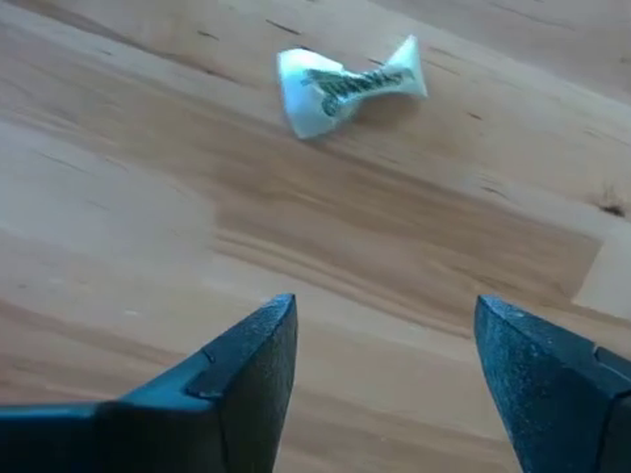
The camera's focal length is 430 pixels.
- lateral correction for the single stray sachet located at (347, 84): left
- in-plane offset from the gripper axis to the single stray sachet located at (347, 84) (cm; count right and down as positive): -1.2, -5.3
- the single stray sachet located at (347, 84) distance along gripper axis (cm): 7.9
